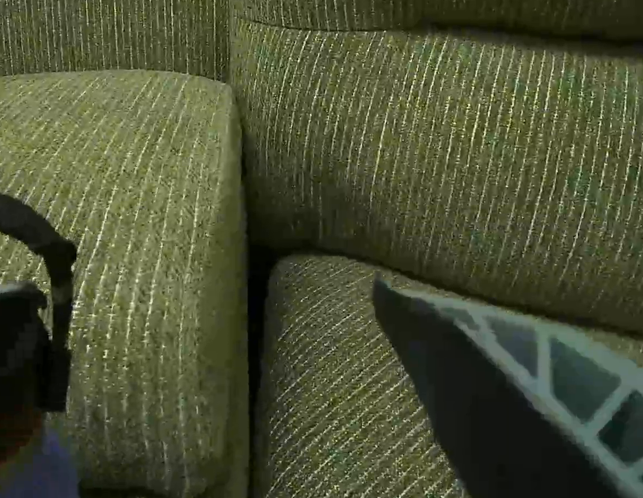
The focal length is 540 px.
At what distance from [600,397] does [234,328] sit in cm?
24.8

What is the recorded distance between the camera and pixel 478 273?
1.469 feet

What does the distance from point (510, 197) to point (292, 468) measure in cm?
24.2

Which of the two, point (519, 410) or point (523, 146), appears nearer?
point (519, 410)

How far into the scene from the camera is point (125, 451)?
22.0 cm

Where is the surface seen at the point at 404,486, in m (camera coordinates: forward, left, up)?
(0.312, -0.047, -0.130)

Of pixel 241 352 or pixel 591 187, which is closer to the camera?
pixel 241 352

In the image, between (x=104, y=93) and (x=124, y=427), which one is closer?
(x=124, y=427)

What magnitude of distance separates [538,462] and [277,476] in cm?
27.3

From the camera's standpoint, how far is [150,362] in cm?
22.0

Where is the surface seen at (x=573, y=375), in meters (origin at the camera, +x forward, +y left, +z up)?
(0.082, -0.036, -0.018)

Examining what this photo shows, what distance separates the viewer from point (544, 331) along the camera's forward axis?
89mm

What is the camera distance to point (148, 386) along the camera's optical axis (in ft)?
0.716

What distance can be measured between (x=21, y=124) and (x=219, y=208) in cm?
16.2

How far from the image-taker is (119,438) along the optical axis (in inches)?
8.54

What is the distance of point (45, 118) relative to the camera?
33.7 cm

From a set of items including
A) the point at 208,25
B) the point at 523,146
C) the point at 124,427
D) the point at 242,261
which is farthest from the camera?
the point at 208,25

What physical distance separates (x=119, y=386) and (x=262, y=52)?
1.073ft

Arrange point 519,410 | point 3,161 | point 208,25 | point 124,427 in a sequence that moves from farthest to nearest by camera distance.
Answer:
1. point 208,25
2. point 3,161
3. point 124,427
4. point 519,410

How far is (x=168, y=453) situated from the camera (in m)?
0.224

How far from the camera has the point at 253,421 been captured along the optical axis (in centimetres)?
36.8

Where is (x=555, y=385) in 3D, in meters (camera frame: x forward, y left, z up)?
(0.082, -0.034, -0.020)

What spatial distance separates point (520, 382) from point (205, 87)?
0.405 metres
